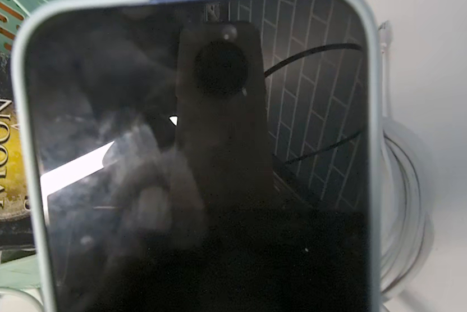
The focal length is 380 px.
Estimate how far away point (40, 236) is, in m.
0.08
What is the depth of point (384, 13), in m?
0.31
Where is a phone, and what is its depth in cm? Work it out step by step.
Position in the image: (161, 144)
Opposite edges: (32, 221), (380, 215)
Span in the image = √((380 − 32)² + (221 − 215)²) = 348 px
True span ≈ 7.2 cm
Depth = focal length × true span / span in the image = 380 × 7.2 / 348 = 7.9 cm
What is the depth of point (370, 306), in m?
0.08
